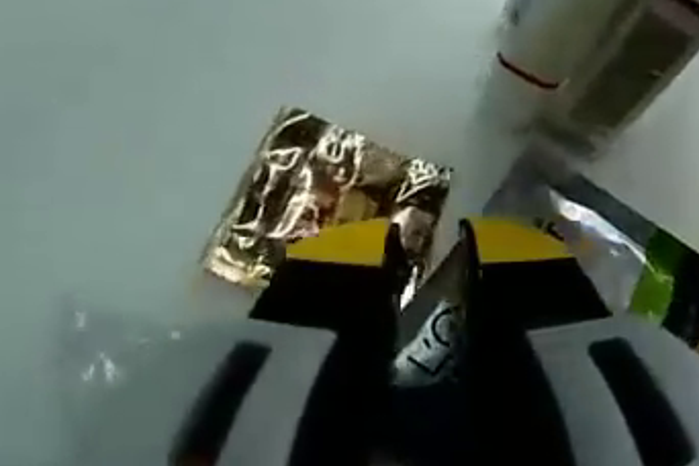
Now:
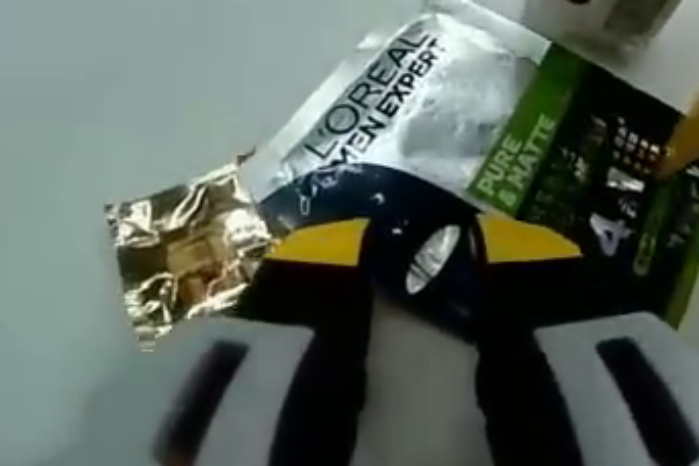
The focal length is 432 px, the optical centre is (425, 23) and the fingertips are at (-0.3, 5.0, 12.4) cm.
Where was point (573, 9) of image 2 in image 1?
[538, 93]
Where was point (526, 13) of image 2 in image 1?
[486, 90]
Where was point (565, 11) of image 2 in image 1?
[529, 94]
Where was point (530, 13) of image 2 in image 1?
[490, 91]
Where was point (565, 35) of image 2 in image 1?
[526, 120]
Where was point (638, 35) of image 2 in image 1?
[608, 126]
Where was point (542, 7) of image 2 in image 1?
[504, 87]
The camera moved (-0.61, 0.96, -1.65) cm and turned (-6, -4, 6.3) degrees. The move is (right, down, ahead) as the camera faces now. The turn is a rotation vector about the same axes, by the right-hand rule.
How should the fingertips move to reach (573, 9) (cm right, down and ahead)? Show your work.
Match in image 1: (538, 93)
Lens distortion: too large to triangulate
Estimated depth ≈ 15.6 cm
Right of the camera ≈ 5.6 cm
Down from the camera ≈ -0.5 cm
From the fingertips = (right, down, depth) - fingertips = (5.6, -0.5, 15.6) - (-0.3, 5.0, 12.4) = (5.9, -5.5, 3.2) cm
Between the fingers? no
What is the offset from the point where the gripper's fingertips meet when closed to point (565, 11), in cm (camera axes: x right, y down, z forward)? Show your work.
Match in image 1: (529, 94)
Lens distortion: too large to triangulate
Estimated depth ≈ 15.8 cm
Right of the camera ≈ 5.3 cm
Down from the camera ≈ -0.4 cm
From the fingertips = (right, down, depth) - fingertips = (5.3, -0.4, 15.8) - (-0.3, 5.0, 12.4) = (5.6, -5.4, 3.4) cm
Between the fingers? no
